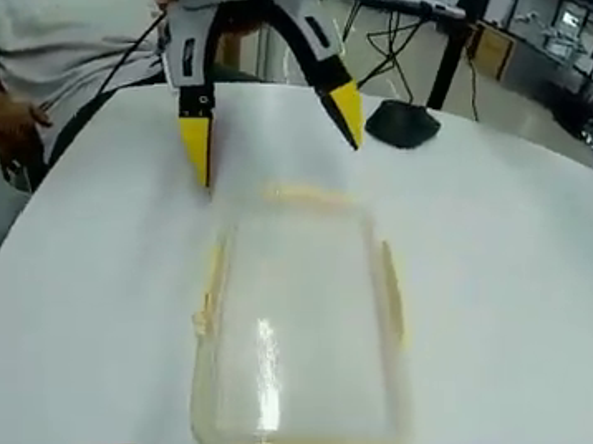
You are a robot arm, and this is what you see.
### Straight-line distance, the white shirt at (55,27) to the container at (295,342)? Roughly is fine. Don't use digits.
Eighty centimetres.

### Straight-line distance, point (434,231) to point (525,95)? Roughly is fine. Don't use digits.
Four hundred forty-eight centimetres.

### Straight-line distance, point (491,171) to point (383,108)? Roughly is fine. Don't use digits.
Fourteen centimetres.

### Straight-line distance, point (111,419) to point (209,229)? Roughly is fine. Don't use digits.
Fourteen centimetres.

